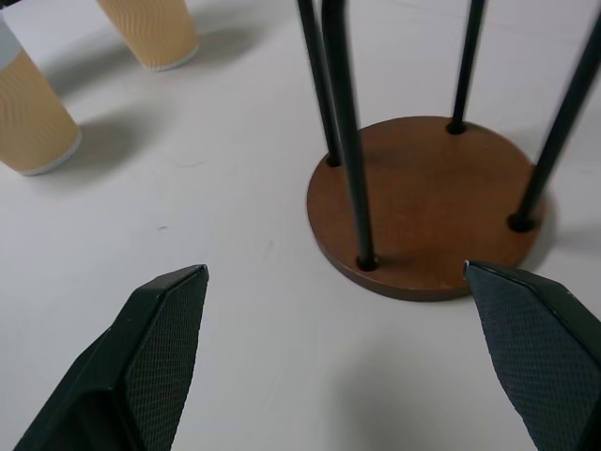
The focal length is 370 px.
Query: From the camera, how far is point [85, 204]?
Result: Estimated at 23.5 cm.
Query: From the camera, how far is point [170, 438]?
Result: Estimated at 7.0 cm.
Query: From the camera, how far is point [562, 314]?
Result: Estimated at 6.7 cm.
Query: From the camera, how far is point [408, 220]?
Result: Estimated at 16.4 cm.
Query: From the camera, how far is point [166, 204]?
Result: Estimated at 21.6 cm.
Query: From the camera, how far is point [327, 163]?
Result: Estimated at 19.5 cm.
